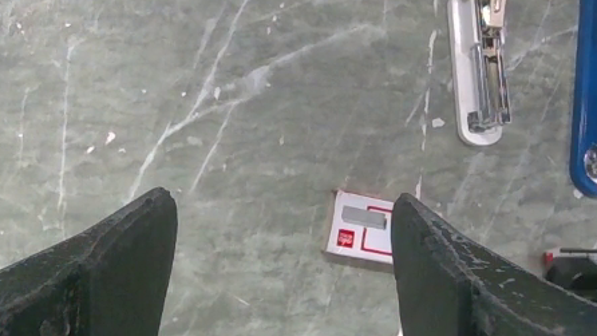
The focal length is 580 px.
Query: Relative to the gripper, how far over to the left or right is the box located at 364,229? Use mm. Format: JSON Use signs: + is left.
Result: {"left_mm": -41}
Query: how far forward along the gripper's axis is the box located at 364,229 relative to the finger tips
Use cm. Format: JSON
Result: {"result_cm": 9.3}
